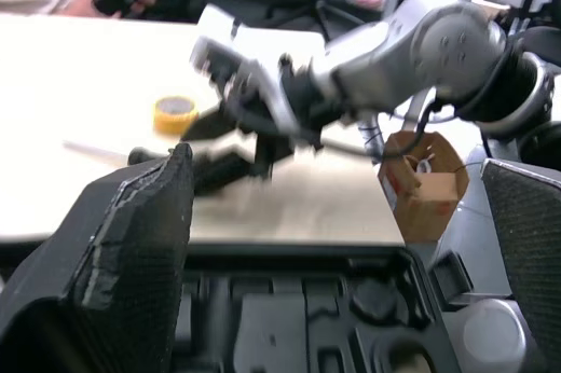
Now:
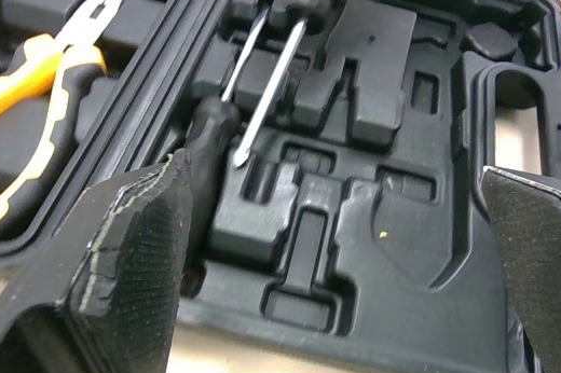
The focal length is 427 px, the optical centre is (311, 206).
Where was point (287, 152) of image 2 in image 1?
out of view
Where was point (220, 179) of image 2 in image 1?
out of view
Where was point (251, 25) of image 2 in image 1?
hidden
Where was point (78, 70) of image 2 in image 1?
out of view
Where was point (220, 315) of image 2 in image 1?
out of view
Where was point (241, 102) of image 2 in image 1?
out of view
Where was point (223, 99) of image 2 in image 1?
out of view
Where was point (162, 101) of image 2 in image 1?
out of view
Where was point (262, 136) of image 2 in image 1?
out of view
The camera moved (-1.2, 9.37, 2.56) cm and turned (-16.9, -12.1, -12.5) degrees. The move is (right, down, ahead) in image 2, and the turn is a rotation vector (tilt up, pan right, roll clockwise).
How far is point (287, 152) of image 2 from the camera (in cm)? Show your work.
Same point in image 1: out of view, so can't triangulate
Estimated depth ≈ 19.8 cm
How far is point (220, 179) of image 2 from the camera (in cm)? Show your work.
Same point in image 1: out of view, so can't triangulate
Estimated depth ≈ 17.6 cm
